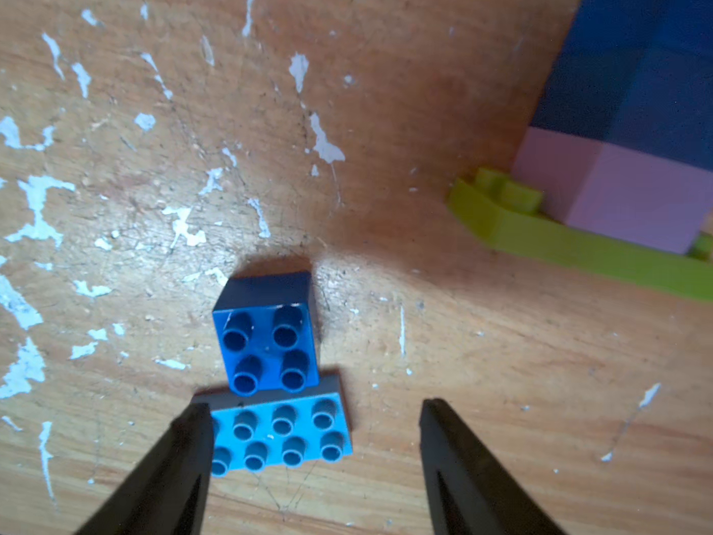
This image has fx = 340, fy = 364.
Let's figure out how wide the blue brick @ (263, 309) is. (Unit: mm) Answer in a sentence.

From the image, the width of the blue brick @ (263, 309) is estimated at 30 mm.

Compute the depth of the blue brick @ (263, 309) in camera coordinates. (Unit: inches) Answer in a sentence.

The distance between the lens and the blue brick @ (263, 309) is 4.3 in.

